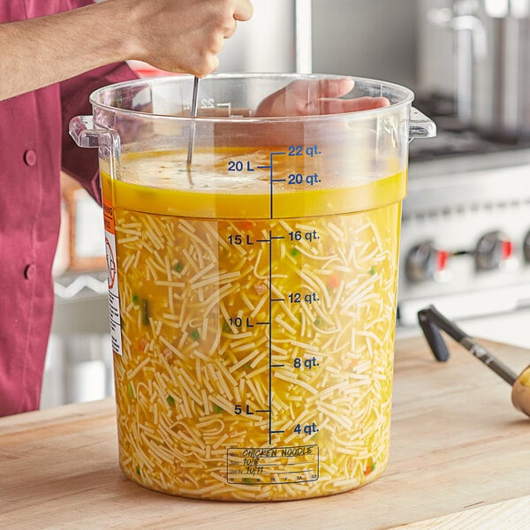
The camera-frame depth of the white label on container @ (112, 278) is 5.7 ft.
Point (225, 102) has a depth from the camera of 6.2 ft.
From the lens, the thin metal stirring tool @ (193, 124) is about 5.3 ft away.
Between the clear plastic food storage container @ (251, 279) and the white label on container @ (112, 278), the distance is 0.6 ft.
